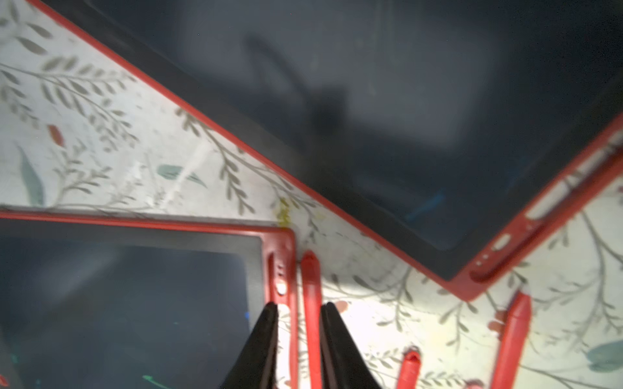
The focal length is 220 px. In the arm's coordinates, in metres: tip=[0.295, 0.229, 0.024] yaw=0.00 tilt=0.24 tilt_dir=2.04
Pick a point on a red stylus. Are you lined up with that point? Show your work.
Red stylus: at (310, 279)
Where the gripper would land: (306, 294)
Gap right in the image ≈ 0.002 m
Gap up in the image ≈ 0.007 m
Image right, in the arm's axes = (cos(yaw), sin(yaw)) = (cos(0.00), sin(0.00)) = (1.000, 0.000)
Image up, in the arm's axes = (-sin(yaw), cos(yaw)) = (0.000, 1.000)
Move = gap right · image right + gap up · image up = 0.002 · (1.000, 0.000) + 0.007 · (0.000, 1.000) = (0.002, 0.007) m
Target = tip + move = (0.295, 0.229) + (0.002, 0.007) = (0.297, 0.236) m
Distance to move = √(0.002² + 0.007²) = 0.007 m
Lined up (within 0.02 m)? 0.007 < 0.02, so yes
